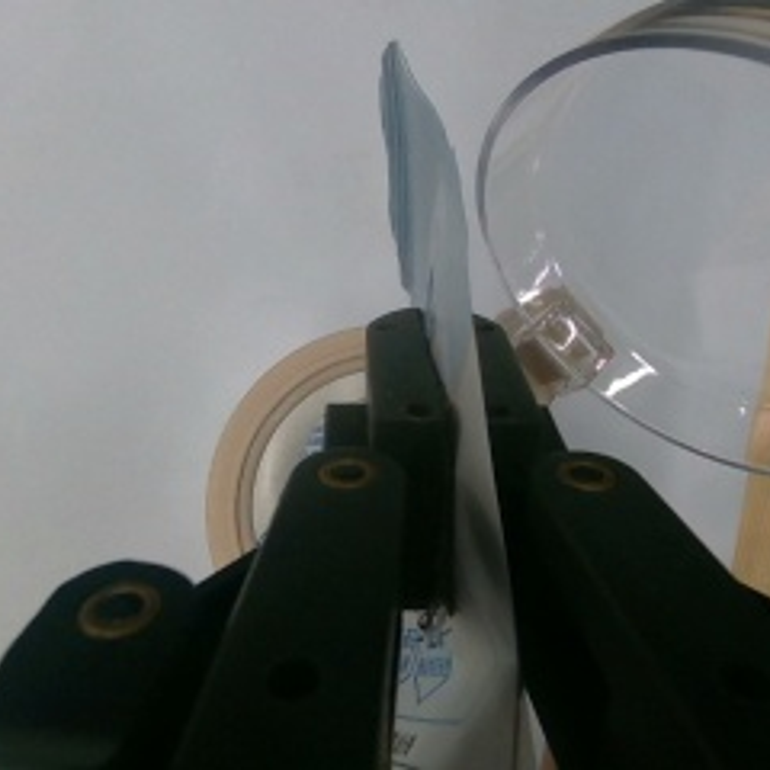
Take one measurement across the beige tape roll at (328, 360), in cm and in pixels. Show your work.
Real size ≈ 5.0 cm
Edge pixels: (210, 531), (335, 334)
Size in the image = √((335 - 210)² + (531 - 334)²) = 233 px
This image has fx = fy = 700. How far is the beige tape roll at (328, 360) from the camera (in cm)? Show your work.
Distance = focal length × real size / size in the image = 700 × 5.0 / 233 = 15.0 cm
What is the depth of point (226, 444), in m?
0.148
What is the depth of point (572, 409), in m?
0.253
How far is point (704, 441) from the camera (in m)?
0.129
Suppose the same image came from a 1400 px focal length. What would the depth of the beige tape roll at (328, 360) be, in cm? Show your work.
Distance = focal length × real size / size in the image = 1400 × 5.0 / 233 = 30.0 cm
